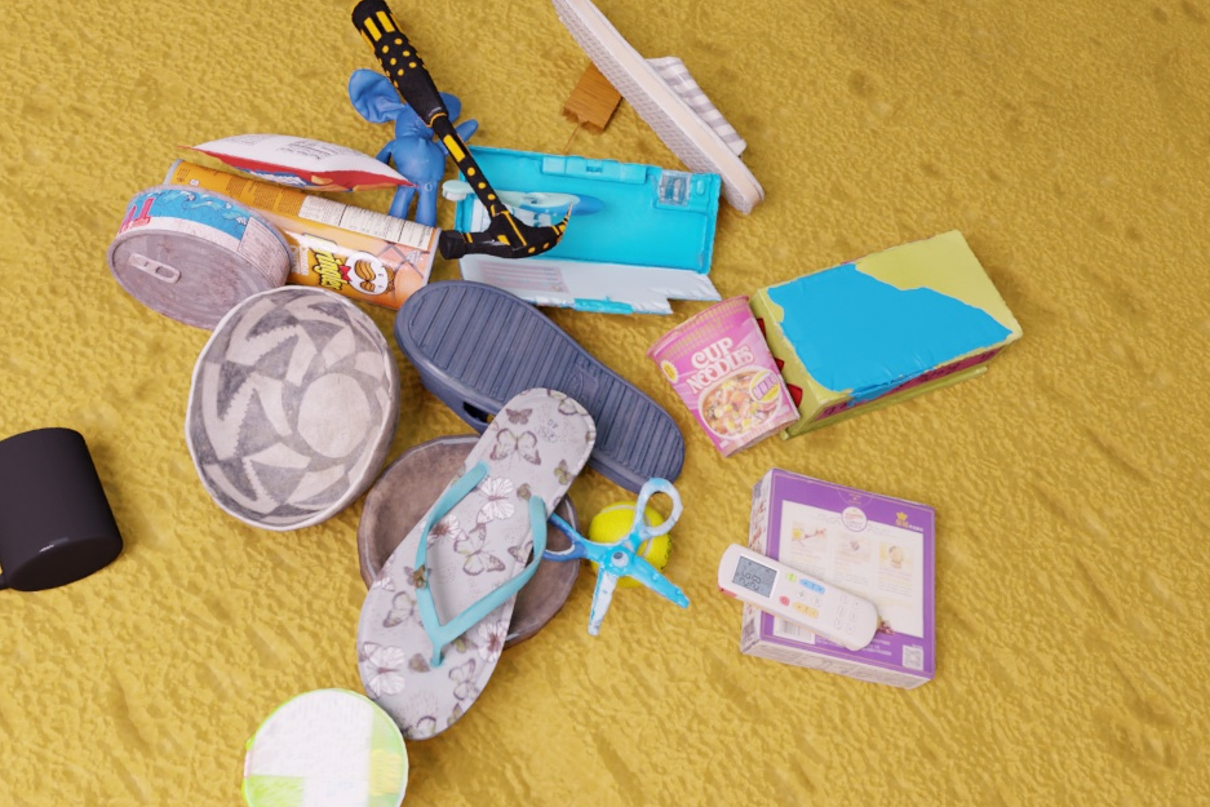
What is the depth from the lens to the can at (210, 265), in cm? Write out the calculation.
Edge pixels: (126, 208), (285, 283)
Real size across the line of sight ≈ 13.4 cm
Apparent size = √((285 - 126)² + (283 - 208)²) = 176 px
Focal length ≈ 1180 px
Distance = focal length · real size / apparent size = 1180 · 13.4 / 176 = 89.8 cm
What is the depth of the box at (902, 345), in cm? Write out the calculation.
Edge pixels: (776, 363), (1000, 292)
Real size across the line of sight ≈ 20.4 cm
Apparent size = √((1000 - 776)² + (363 - 292)²) = 235 px
Distance = focal length · real size / apparent size = 1180 · 20.4 / 235 = 102.4 cm
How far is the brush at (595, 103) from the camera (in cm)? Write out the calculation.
Edge pixels: (607, 80), (563, 151)
Real size across the line of sight ≈ 7.9 cm
Apparent size = √((607 - 563)² + (151 - 80)²) = 84 px
Distance = focal length · real size / apparent size = 1180 · 7.9 / 84 = 111.0 cm
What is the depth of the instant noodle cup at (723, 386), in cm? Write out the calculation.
Edge pixels: (692, 316), (756, 443)
Real size across the line of sight ≈ 11.7 cm
Apparent size = √((756 - 692)² + (443 - 316)²) = 142 px
Distance = focal length · real size / apparent size = 1180 · 11.7 / 142 = 97.2 cm
